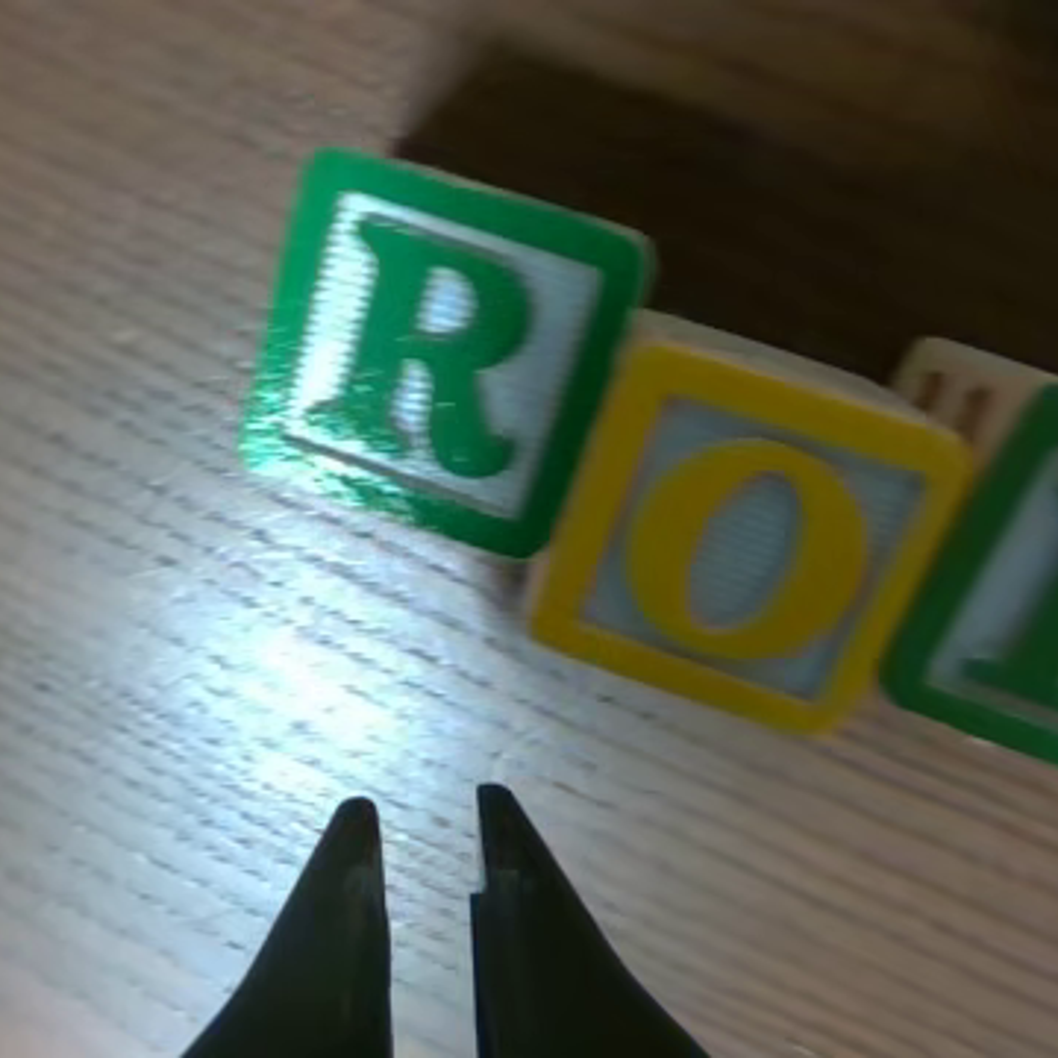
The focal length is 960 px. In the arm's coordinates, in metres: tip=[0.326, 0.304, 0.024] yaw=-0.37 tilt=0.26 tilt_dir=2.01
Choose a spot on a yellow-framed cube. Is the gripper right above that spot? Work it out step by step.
Yellow-framed cube: pixel (771, 480)
Spot straight below the gripper: (446, 728)
Gap right in the image ≈ 0.031 m
Gap up in the image ≈ 0.042 m
Image right, in the arm's axes = (cos(yaw), sin(yaw)) = (cos(-0.37), sin(-0.37)) = (0.932, -0.362)
Image up, in the arm's axes = (-sin(yaw), cos(yaw)) = (0.362, 0.932)
Move = gap right · image right + gap up · image up = 0.031 · (0.932, -0.362) + 0.042 · (0.362, 0.932) = (0.044, 0.028) m
New position = tip + move = (0.326, 0.304) + (0.044, 0.028) = (0.370, 0.332) m
Distance to move = √(0.044² + 0.028²) = 0.052 m
Lined up (within 0.02 m)? 0.052 ≥ 0.02, so no
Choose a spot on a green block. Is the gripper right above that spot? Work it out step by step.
Green block: pixel (456, 289)
Spot straight below the gripper: (446, 728)
Gap right in the image ≈ 0.005 m
Gap up in the image ≈ 0.057 m
Image right, in the arm's axes = (cos(yaw), sin(yaw)) = (cos(-0.37), sin(-0.37)) = (0.932, -0.362)
Image up, in the arm's axes = (-sin(yaw), cos(yaw)) = (0.362, 0.932)
Move = gap right · image right + gap up · image up = 0.005 · (0.932, -0.362) + 0.057 · (0.362, 0.932) = (0.025, 0.051) m
New position = tip + move = (0.326, 0.304) + (0.025, 0.051) = (0.351, 0.355) m
Distance to move = √(0.025² + 0.051²) = 0.057 m
Lined up (within 0.02 m)? 0.057 ≥ 0.02, so no
